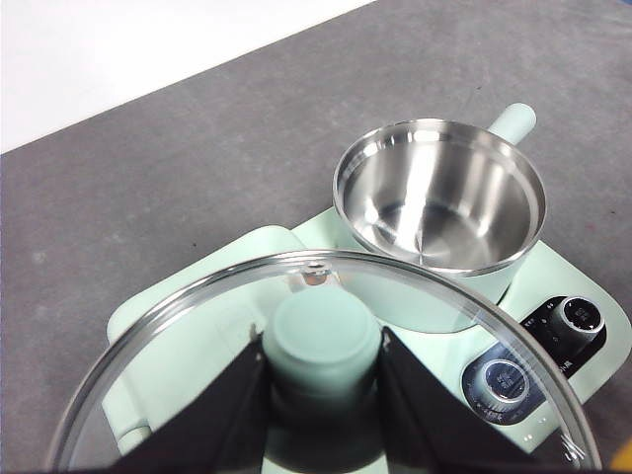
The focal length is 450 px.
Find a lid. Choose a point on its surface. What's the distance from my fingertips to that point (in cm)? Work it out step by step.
Where the fingertips would meet: pixel (327, 345), depth ≈ 12.3 cm
Lid: pixel (288, 348), depth ≈ 10.1 cm
Ahead = object depth - fingertip depth = 10.1 - 12.3 = -2.2 cm
Right of the fingertips ≈ -0.9 cm
Down from the fingertips ≈ -0.5 cm
Straight-line distance = √(ahead² + right² + down²) = √((-2.2)² + (-0.9)² + (-0.5)²) = 2.4 cm
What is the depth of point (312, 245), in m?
0.402
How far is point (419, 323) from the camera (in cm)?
33.9
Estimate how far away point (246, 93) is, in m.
0.644
